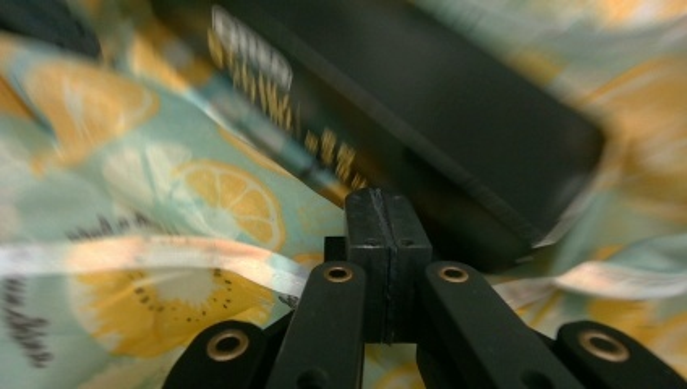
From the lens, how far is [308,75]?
10.8cm

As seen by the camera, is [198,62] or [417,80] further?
[198,62]

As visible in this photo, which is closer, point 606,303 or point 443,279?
point 443,279

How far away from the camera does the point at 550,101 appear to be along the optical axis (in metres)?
0.105

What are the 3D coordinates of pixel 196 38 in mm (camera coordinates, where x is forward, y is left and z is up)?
(144, 60, 64)

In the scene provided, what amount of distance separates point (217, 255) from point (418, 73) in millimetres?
77

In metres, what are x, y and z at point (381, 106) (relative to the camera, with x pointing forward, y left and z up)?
(0.099, -0.011, 0.025)

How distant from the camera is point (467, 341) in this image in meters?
0.053

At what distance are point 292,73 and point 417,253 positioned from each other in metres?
0.072

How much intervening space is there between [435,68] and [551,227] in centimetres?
5.6

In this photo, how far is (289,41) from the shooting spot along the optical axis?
10.7 centimetres

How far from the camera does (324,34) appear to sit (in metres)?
0.108

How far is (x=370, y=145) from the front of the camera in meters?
0.109

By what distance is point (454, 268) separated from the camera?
71mm

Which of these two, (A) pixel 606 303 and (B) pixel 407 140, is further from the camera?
(A) pixel 606 303

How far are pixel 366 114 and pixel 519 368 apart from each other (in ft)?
0.241

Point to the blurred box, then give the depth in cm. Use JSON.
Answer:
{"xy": [438, 104], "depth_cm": 10.1}

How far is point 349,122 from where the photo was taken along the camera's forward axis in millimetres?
109
